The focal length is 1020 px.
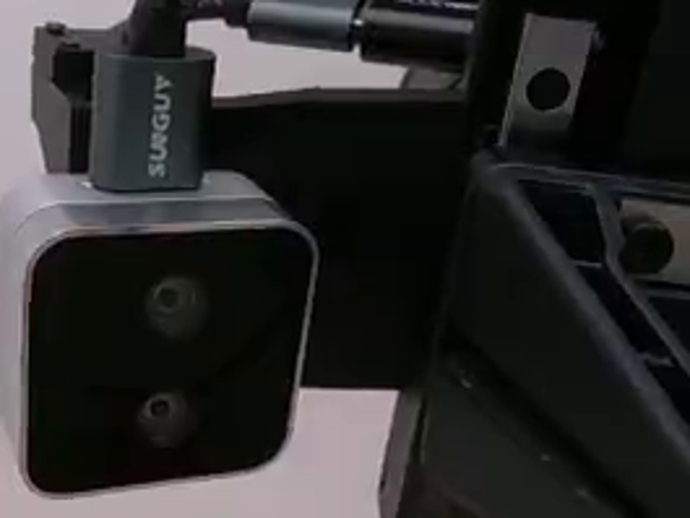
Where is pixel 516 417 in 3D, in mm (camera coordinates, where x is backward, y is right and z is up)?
(-128, 21, -20)

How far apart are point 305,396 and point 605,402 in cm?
76.0

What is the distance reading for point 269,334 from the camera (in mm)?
140

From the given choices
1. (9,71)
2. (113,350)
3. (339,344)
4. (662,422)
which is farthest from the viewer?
(9,71)

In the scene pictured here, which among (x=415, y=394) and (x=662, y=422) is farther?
(x=415, y=394)

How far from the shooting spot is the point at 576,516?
11.6 cm

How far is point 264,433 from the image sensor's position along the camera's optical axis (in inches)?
5.76

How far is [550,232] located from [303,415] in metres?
0.727

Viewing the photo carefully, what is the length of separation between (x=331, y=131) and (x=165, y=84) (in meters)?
0.028

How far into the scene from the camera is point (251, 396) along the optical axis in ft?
0.470

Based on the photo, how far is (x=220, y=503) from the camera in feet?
2.494

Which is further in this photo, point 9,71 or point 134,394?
point 9,71

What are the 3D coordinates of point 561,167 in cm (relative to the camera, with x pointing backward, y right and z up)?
(-13.8, 2.8, 1.2)

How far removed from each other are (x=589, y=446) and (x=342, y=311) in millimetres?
53

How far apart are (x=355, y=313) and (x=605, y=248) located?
1.83 inches

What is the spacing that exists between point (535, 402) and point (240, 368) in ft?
0.132

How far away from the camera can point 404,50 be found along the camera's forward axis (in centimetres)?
16.9

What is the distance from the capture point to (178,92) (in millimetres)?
131

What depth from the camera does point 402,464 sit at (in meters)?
0.162

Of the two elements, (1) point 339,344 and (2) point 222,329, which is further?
(1) point 339,344

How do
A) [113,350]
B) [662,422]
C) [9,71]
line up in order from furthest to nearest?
[9,71] → [113,350] → [662,422]

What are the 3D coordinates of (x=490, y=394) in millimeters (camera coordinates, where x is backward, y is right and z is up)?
(-133, 18, -18)

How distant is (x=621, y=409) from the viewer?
0.110m
